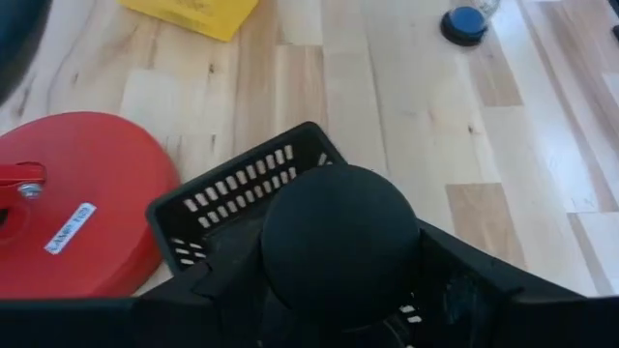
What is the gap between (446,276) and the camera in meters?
0.078

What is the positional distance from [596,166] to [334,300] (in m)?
0.290

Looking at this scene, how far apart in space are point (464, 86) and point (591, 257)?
0.166m

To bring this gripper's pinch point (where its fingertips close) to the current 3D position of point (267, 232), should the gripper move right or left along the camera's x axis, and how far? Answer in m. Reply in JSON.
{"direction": "left", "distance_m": 0.022}

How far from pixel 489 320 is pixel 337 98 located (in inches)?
9.22

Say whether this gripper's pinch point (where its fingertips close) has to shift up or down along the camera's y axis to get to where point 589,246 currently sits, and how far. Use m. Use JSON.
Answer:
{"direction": "down", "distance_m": 0.032}

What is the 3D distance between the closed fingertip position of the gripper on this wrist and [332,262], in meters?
0.027

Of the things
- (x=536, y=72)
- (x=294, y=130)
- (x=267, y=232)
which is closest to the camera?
(x=267, y=232)

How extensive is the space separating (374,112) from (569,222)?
171mm

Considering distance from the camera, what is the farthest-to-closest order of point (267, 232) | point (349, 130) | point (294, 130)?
point (349, 130) → point (294, 130) → point (267, 232)

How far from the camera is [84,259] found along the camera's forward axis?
0.185 metres

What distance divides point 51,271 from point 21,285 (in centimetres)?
1.6

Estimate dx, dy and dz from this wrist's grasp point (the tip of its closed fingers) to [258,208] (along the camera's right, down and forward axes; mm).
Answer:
(-48, 3, 113)

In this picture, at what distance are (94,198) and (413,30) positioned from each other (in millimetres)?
312

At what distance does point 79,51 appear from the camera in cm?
28.6

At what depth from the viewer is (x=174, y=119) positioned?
0.259 metres

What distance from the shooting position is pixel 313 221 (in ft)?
0.283

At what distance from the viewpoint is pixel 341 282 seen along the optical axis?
83 mm

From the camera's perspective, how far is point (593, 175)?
0.826ft

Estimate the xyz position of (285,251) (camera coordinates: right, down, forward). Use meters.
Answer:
(-0.007, 0.020, 0.084)

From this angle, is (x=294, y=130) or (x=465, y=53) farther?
(x=465, y=53)

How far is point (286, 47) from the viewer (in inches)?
11.68

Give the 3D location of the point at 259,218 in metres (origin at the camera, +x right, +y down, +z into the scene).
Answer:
(-0.037, 0.030, 0.223)

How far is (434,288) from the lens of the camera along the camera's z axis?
0.083 m

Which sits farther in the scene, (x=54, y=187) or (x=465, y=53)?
(x=465, y=53)

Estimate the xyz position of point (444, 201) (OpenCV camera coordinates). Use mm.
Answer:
(101, 19, 238)

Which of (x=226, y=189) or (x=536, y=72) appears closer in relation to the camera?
(x=226, y=189)
